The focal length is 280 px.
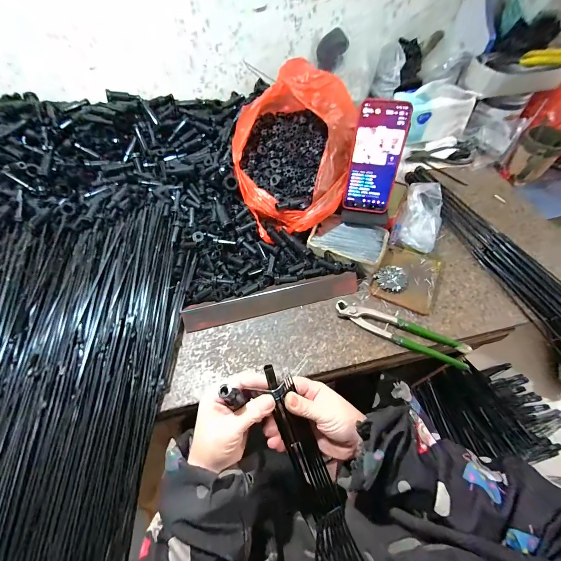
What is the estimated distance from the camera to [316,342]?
428mm

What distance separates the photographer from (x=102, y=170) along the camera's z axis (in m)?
0.572

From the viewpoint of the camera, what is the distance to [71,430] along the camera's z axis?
36.1 cm

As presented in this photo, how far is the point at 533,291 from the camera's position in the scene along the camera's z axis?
453 mm

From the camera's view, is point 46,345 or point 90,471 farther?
point 46,345

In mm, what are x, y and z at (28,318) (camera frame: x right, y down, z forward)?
(-388, 58, 428)

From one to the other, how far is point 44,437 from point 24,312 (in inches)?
7.62

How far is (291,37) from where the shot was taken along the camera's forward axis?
0.615 metres

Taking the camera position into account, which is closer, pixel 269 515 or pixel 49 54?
pixel 269 515

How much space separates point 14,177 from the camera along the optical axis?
529mm

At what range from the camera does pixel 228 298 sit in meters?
0.451

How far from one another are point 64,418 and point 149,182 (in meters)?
0.418

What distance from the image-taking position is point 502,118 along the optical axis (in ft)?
2.097

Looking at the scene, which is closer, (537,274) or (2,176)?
(537,274)

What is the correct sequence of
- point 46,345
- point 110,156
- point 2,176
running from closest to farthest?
point 46,345, point 2,176, point 110,156

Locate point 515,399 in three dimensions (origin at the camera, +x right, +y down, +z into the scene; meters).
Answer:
(0.905, 0.457, 1.070)

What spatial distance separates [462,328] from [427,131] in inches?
18.10

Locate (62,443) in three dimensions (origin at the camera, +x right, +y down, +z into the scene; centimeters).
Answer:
(-27.9, 20.8, 35.5)

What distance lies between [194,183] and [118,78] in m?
0.316

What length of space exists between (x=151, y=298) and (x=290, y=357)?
23.4cm

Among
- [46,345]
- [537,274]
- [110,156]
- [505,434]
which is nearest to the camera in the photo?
[46,345]

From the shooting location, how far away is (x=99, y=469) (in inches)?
13.49

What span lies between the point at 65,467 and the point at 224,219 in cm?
39.8
